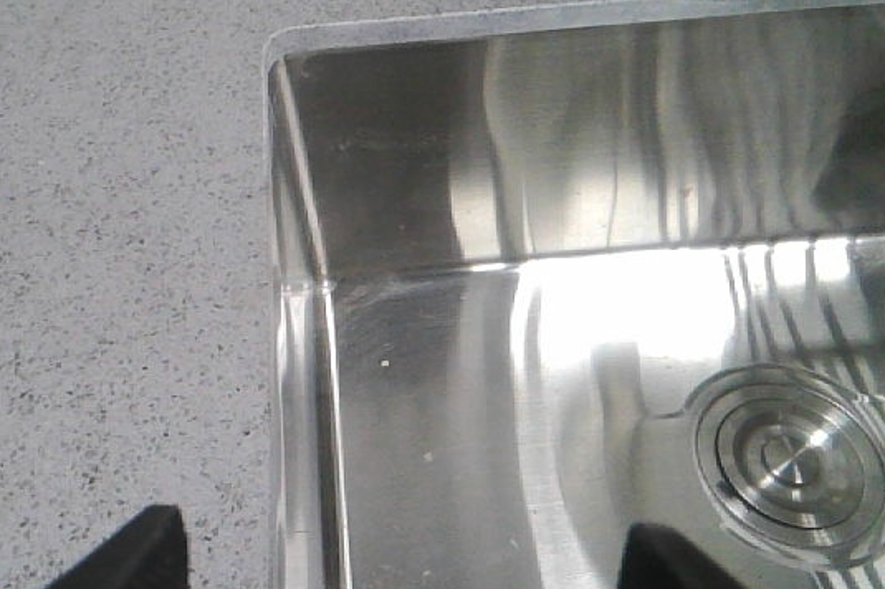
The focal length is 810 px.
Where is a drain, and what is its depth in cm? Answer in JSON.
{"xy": [789, 459], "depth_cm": 49.8}
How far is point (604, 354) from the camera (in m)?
0.534
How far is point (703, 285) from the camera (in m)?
0.561
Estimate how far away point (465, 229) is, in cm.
53.5
